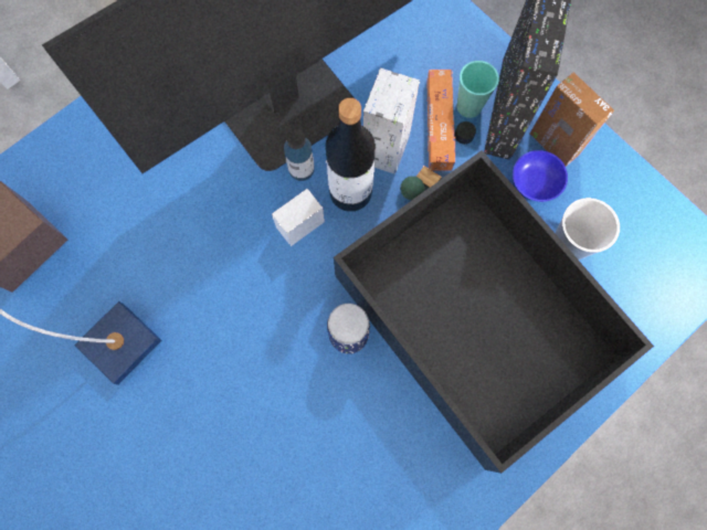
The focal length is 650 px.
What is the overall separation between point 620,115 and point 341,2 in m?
1.195

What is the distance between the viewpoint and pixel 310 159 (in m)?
1.113

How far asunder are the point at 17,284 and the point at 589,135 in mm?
984

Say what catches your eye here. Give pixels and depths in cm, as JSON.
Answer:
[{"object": "box", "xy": [570, 118], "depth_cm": 106.3}, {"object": "jar", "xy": [348, 328], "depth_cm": 99.1}, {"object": "bottle", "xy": [298, 156], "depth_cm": 107.8}]

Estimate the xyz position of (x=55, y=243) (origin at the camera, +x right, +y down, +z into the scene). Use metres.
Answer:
(-0.510, -0.037, 1.116)

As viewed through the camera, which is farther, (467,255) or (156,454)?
(467,255)

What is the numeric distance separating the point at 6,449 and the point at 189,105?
0.624m

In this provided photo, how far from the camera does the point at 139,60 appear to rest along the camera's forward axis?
83.9 centimetres

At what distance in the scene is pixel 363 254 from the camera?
1.087 m

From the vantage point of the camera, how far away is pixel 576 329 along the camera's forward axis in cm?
109.7

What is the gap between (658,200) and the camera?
1.162m

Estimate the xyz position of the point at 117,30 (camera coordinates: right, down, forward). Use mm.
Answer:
(-279, -278, 773)

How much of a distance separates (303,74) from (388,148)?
0.257 meters

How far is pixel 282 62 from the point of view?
105.2cm

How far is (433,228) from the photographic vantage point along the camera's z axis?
114.4 cm

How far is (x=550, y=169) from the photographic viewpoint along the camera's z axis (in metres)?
1.169
